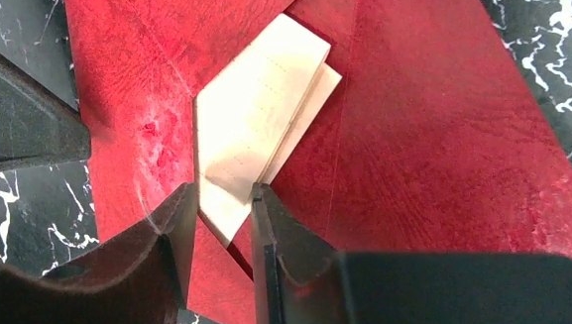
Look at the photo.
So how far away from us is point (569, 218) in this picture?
Estimated at 11.4 centimetres.
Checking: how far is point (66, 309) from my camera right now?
Maybe 4.4 centimetres.
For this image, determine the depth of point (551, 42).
Point (551, 42) sits about 10.1 centimetres away.
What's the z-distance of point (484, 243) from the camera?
Roughly 12.5 centimetres from the viewpoint.
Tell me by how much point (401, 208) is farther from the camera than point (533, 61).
That's about 2.6 centimetres.
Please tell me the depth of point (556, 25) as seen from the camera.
The camera is 9.9 centimetres from point (556, 25).
